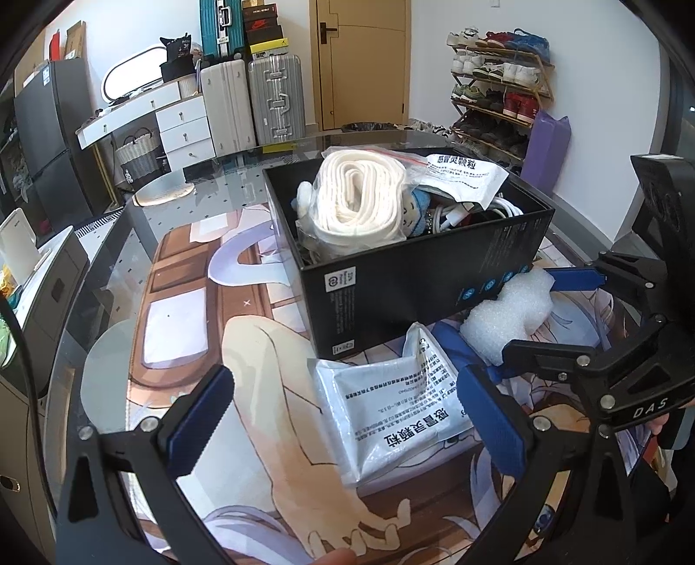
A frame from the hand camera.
Depth of the white printed pouch at pixel (x=465, y=174) from the viewer? No need to be exact. If it isn't there, say "none". approximately 17cm
Where in the image can you see a printed anime mat? If it isn't there, say "none". (x=183, y=313)
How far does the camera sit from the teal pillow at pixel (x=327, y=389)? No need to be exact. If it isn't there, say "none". none
Where in the image can you see a bagged white cloth roll? If it isn't there, say "none". (x=361, y=200)
Let me know the depth of the spot at (x=163, y=377). No need to be exact. approximately 14cm
